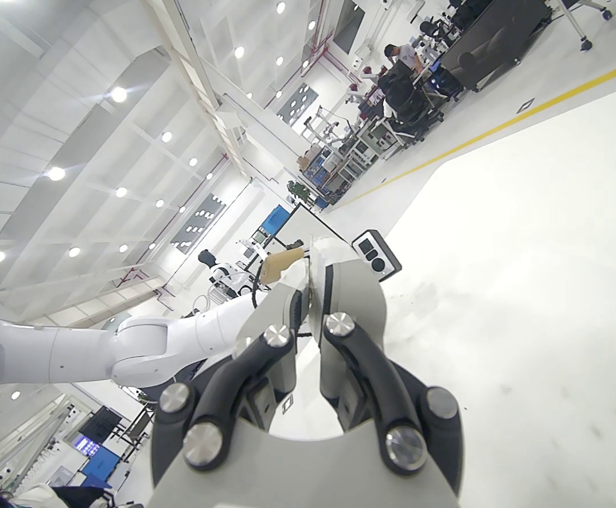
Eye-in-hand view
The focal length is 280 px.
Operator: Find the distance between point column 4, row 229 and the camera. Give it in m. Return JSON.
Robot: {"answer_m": 2.92}
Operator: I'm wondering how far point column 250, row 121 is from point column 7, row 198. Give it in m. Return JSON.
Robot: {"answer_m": 3.92}
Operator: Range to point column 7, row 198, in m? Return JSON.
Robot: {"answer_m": 2.70}
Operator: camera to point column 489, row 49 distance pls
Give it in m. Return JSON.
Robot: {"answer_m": 3.10}
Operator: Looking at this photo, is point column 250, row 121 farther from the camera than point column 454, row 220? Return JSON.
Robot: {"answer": true}
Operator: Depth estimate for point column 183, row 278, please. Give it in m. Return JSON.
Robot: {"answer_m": 6.11}
